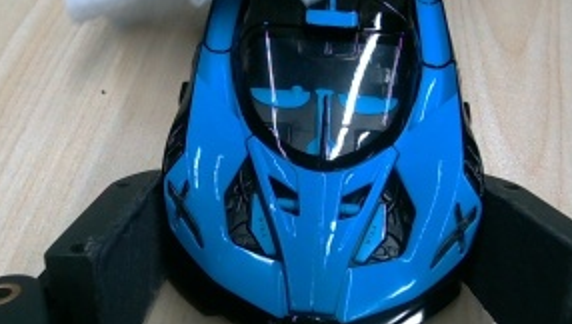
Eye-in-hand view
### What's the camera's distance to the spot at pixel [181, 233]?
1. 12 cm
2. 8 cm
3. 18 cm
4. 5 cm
2. 8 cm

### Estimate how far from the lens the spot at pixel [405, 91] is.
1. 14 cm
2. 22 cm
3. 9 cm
3. 9 cm

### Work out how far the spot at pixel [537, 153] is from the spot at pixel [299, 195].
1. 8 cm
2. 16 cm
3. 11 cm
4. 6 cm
1. 8 cm

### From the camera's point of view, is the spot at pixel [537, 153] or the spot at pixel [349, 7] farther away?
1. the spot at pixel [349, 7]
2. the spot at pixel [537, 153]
2. the spot at pixel [537, 153]

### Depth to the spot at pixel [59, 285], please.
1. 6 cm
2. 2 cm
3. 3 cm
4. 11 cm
1. 6 cm

